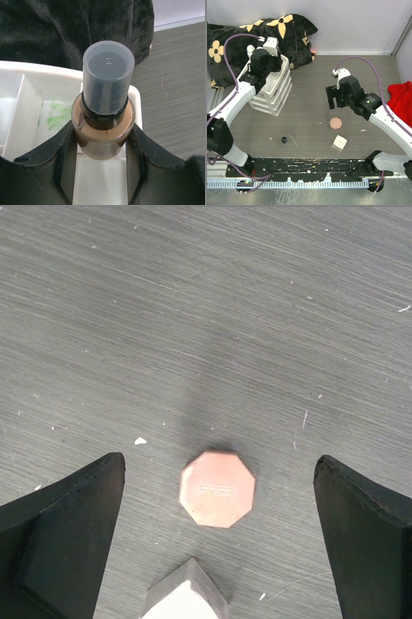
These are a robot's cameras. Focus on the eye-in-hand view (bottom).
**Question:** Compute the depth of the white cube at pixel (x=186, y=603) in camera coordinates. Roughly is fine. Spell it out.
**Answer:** Thirty centimetres

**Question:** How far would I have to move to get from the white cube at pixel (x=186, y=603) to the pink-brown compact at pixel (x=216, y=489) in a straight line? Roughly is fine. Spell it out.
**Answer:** Nine centimetres

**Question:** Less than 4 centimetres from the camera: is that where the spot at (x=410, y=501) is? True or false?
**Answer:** False

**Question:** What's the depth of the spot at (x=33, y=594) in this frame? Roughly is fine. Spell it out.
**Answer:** Eight centimetres

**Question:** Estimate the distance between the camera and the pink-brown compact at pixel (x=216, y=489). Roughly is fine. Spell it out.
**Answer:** Thirty-one centimetres

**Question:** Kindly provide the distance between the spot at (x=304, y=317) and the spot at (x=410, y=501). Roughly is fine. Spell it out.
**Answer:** Twenty-seven centimetres

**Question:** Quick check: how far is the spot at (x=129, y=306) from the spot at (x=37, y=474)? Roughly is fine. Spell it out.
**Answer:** Eighteen centimetres

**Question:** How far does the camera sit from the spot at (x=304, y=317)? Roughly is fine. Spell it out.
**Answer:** Thirty-four centimetres

